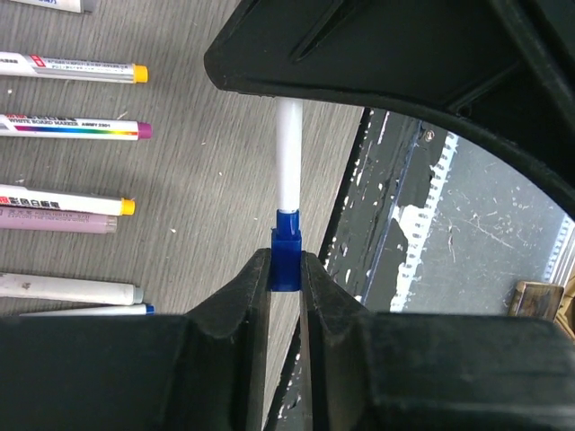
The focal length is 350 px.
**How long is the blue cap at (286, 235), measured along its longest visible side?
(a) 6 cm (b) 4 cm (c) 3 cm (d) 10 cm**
(c) 3 cm

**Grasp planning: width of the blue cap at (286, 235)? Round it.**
1 cm

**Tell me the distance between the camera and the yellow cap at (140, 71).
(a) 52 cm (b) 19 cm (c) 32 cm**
(b) 19 cm

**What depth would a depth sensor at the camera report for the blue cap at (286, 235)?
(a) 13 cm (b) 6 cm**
(a) 13 cm

